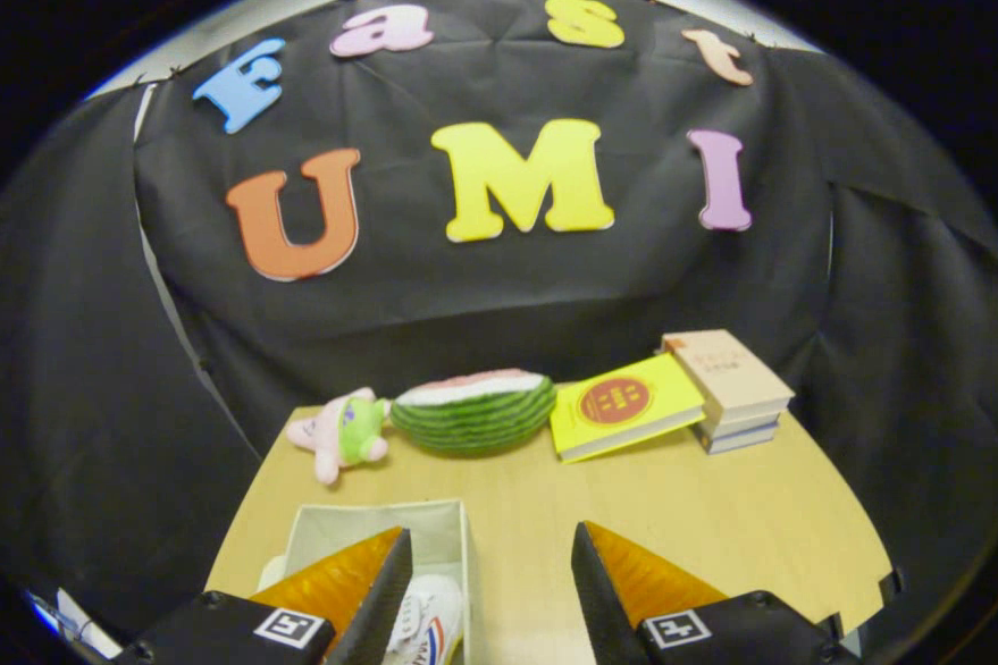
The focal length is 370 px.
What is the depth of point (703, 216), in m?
0.671
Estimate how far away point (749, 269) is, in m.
0.748
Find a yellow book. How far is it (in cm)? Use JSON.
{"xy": [626, 404], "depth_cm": 63.4}
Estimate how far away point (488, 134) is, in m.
0.562
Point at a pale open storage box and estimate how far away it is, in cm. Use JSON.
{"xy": [438, 520], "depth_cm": 36.7}
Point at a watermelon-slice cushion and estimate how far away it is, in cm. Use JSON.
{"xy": [475, 410], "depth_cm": 58.3}
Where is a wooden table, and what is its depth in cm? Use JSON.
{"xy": [722, 520], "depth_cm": 45.9}
